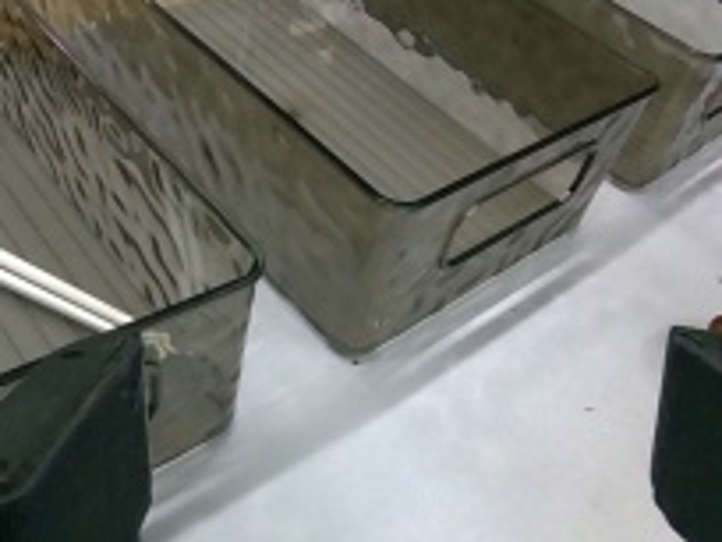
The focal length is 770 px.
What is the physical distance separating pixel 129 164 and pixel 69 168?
0.059 m

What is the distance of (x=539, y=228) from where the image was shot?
0.323 metres

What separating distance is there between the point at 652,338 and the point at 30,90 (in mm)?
269

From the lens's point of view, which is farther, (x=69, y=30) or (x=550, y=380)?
(x=69, y=30)

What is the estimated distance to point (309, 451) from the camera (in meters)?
0.254

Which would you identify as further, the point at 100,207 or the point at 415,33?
the point at 415,33

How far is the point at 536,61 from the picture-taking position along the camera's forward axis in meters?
0.349

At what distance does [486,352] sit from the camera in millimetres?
300

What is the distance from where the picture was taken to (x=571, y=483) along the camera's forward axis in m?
0.265

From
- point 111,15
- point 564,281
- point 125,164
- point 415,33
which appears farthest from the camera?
point 415,33

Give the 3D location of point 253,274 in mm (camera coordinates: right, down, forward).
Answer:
(-28, 1, 199)

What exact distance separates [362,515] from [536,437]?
7.4cm

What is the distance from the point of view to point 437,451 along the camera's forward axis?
0.864 ft

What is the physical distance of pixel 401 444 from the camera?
10.34 inches

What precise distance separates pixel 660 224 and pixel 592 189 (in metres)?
0.059

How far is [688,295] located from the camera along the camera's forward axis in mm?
345

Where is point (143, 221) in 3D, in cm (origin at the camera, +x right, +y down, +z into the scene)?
(-7.3, -1.6, 25.8)

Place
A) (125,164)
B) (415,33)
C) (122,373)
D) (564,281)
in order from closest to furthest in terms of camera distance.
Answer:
(122,373) → (125,164) → (564,281) → (415,33)

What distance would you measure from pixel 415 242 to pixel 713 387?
6.47 inches

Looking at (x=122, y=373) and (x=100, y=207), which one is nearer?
(x=122, y=373)

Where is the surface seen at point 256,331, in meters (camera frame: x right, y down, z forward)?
(-0.039, 0.023, 0.285)

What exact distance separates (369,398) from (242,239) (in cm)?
9.2

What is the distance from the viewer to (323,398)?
270 mm
